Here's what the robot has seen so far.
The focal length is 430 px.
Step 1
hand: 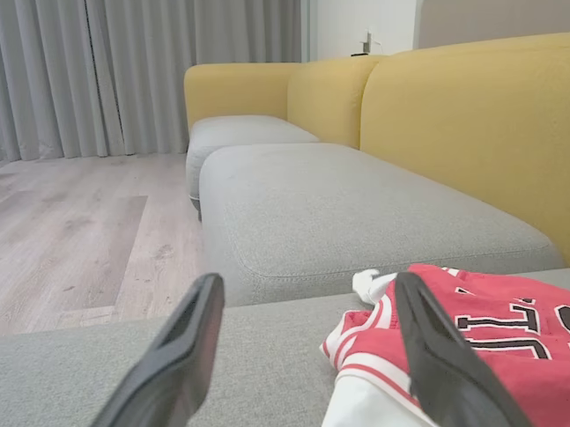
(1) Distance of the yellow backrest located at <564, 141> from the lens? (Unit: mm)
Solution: 743
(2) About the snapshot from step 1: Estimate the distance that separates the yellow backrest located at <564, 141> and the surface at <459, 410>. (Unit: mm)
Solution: 835
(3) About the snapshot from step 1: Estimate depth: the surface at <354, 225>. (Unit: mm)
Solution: 703
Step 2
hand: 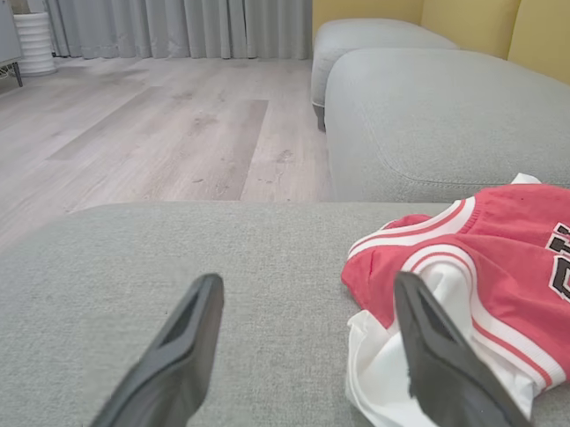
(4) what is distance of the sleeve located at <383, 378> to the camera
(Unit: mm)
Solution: 179
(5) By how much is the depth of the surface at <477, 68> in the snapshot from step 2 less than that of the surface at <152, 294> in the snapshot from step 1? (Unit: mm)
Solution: 176
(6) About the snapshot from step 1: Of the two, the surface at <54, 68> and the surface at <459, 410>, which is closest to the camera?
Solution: surface at <459, 410>
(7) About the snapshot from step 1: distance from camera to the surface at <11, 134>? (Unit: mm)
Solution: 3372
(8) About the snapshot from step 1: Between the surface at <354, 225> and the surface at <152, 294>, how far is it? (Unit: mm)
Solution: 781
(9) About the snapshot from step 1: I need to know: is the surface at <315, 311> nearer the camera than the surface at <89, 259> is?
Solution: Yes.
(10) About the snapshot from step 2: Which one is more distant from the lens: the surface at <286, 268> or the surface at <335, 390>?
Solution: surface at <286, 268>
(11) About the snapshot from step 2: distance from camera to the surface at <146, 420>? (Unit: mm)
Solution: 66
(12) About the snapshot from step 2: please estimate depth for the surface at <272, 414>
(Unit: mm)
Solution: 194
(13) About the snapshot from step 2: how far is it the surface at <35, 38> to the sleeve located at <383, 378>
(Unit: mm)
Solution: 3289
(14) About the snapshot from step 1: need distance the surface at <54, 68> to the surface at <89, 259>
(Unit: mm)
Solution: 2392
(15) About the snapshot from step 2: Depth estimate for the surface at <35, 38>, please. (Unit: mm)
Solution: 2822
